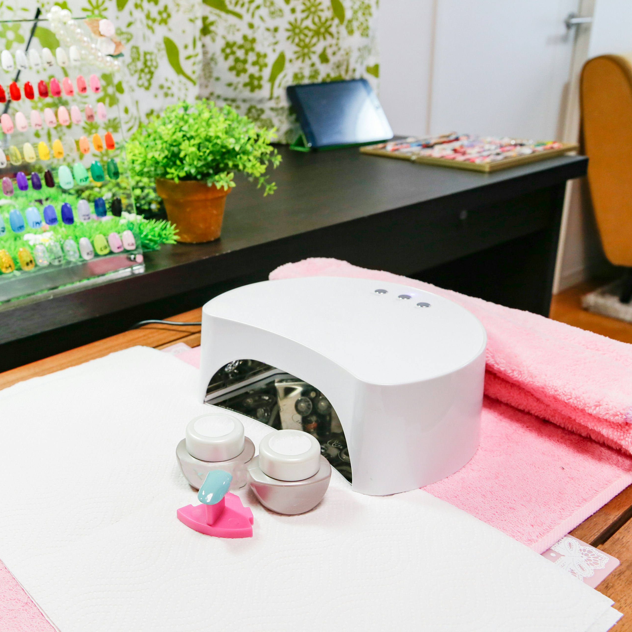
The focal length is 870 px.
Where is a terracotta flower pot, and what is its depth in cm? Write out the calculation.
Pixel: (193, 208)
Edge pixels: (159, 178), (220, 234)
Span in the image = sqrt((220 - 159)^2 + (234 - 178)^2) = 83 px
True span ≈ 8.3 cm
Distance = focal length * true span / span in the image = 870 * 8.3 / 83 = 87.0 cm
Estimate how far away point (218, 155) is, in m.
0.819
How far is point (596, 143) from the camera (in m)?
1.675
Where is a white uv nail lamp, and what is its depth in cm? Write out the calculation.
Pixel: (364, 368)
Edge pixels: (216, 297), (478, 427)
Span in the image = sqrt((478 - 216)^2 + (427 - 297)^2) = 292 px
True span ≈ 19.0 cm
Distance = focal length * true span / span in the image = 870 * 19.0 / 292 = 56.6 cm
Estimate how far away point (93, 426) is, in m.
0.616
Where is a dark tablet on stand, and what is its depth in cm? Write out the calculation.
Pixel: (338, 115)
Edge pixels: (294, 110), (388, 120)
Span in the image = sqrt((388 - 294)^2 + (120 - 110)^2) = 95 px
True span ≈ 15.3 cm
Distance = focal length * true span / span in the image = 870 * 15.3 / 95 = 140.1 cm
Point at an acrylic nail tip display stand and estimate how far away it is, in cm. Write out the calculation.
Pixel: (32, 154)
Edge pixels: (1, 24), (64, 291)
Span in the image = sqrt((64 - 1)^2 + (291 - 24)^2) = 274 px
True span ≈ 24.5 cm
Distance = focal length * true span / span in the image = 870 * 24.5 / 274 = 77.8 cm
